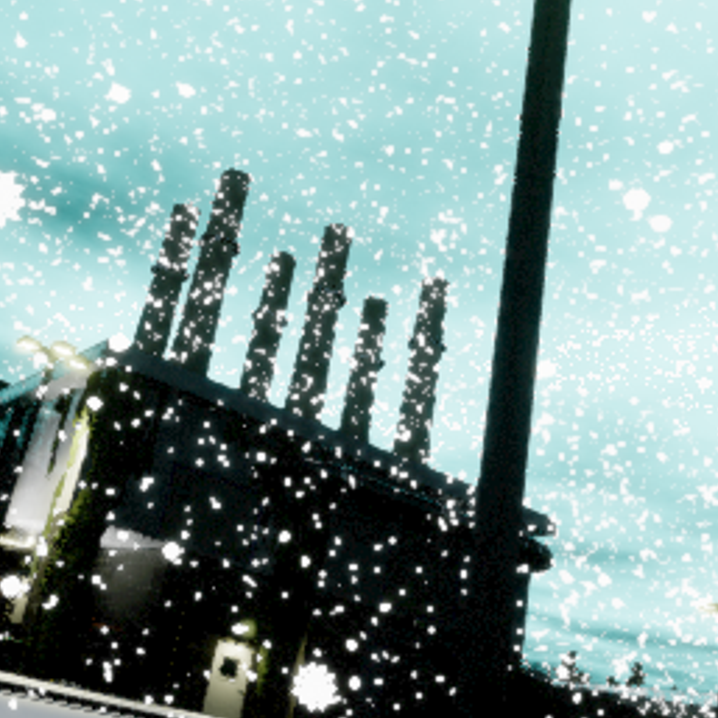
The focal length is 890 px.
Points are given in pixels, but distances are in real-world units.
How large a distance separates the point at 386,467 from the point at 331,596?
17.5 ft

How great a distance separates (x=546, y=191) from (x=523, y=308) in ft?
2.76

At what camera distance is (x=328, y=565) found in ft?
111

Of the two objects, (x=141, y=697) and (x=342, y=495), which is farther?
(x=342, y=495)

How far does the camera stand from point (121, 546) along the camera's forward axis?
33480 millimetres

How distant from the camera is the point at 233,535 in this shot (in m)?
32.2

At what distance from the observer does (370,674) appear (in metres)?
35.1

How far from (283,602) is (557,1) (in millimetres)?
29132

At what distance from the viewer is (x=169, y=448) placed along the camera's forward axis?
3098 cm

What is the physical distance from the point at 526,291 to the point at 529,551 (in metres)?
34.9

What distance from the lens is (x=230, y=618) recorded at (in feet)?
103

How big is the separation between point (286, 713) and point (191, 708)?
3.73m

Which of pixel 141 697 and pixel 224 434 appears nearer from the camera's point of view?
pixel 141 697

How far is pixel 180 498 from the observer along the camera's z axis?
31054mm

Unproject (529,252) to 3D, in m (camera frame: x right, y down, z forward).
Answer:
(0.97, -0.63, 5.46)

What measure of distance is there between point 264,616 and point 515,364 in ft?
94.6

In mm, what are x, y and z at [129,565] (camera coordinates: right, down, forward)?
(-8740, 7762, 33135)

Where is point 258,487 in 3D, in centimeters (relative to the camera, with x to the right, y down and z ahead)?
(-388, 472, 3302)

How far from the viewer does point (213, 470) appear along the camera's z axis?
31940 millimetres

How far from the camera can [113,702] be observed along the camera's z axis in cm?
2351
